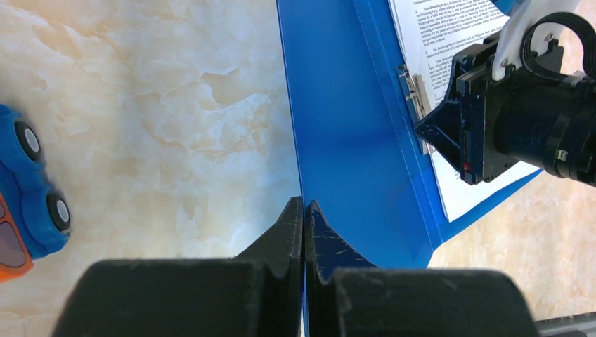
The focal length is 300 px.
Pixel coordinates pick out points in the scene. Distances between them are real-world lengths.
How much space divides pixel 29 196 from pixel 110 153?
0.052 meters

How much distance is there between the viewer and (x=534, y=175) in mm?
428

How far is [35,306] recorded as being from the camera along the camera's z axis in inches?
7.99

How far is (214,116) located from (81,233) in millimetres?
126

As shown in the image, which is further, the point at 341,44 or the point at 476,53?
the point at 341,44

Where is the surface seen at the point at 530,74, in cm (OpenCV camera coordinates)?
(14.3, -5.9, 18.8)

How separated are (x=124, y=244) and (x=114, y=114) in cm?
9.6

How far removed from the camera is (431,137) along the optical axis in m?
0.285

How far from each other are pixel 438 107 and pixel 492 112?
0.069 meters

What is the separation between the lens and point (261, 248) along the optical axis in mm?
87

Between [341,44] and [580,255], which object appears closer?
[341,44]

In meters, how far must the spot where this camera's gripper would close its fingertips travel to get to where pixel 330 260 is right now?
0.072

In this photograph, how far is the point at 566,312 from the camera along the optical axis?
487 millimetres

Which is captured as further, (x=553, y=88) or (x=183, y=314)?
(x=553, y=88)

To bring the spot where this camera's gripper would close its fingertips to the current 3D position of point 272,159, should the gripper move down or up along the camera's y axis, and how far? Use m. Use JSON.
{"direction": "up", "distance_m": 0.027}

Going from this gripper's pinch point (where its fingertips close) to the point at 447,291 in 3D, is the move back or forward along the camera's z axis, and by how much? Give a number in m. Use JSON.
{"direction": "back", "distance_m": 0.117}

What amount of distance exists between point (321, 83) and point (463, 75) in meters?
0.124

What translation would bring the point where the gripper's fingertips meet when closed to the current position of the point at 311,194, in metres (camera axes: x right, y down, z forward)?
(0.007, 0.004, 0.132)

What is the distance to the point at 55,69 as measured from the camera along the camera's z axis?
200mm

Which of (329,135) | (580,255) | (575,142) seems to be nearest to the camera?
(575,142)

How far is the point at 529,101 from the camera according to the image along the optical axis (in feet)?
0.603

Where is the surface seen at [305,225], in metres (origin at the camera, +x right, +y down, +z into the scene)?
(0.001, 0.020, 0.110)

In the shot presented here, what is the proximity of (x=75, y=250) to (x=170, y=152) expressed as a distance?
0.093m

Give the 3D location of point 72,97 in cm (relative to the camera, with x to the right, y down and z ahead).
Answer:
(-15.7, -4.9, 20.4)

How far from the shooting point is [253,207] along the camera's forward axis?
262mm

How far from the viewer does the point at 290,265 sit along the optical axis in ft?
0.239

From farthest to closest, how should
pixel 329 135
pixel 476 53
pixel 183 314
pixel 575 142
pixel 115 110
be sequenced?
pixel 329 135 > pixel 115 110 > pixel 476 53 > pixel 575 142 > pixel 183 314
